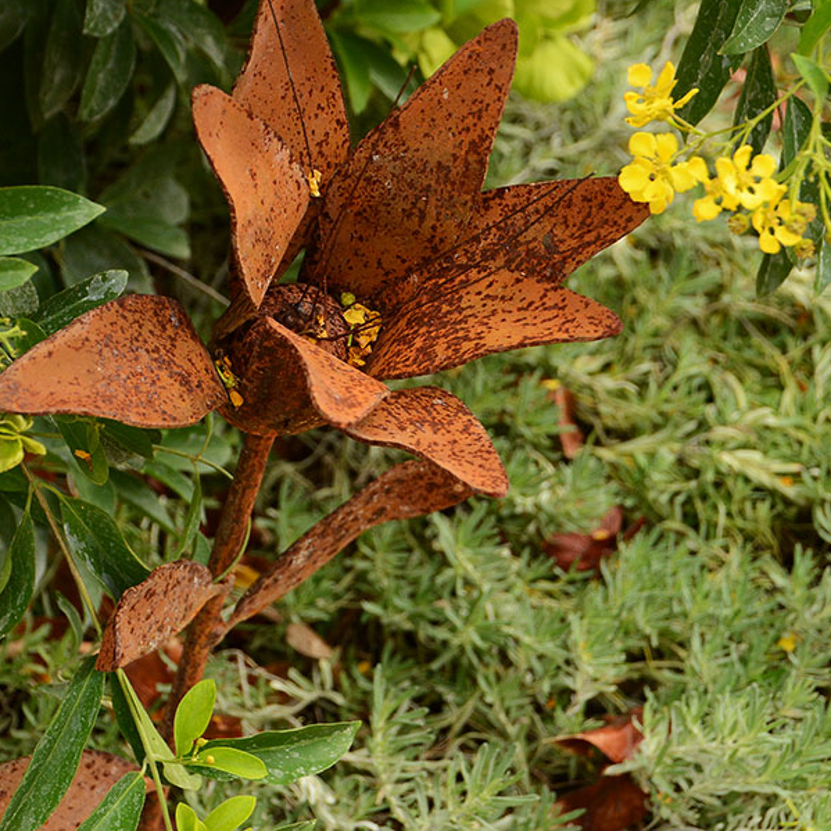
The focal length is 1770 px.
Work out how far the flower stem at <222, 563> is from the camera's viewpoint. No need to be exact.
68 cm
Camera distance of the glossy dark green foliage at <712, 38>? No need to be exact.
69 cm
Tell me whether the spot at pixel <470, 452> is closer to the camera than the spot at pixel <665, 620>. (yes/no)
yes
